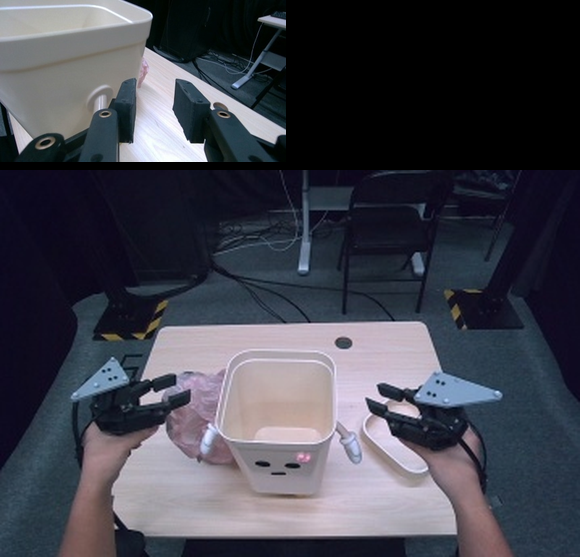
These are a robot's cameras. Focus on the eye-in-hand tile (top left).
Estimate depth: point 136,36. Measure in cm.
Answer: 14.5 cm from the camera.
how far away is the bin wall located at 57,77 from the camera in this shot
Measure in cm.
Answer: Somewhere near 11.9 cm.
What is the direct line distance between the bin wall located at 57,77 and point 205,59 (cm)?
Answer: Roughly 230.0 cm in a straight line.
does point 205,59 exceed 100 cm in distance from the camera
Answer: yes
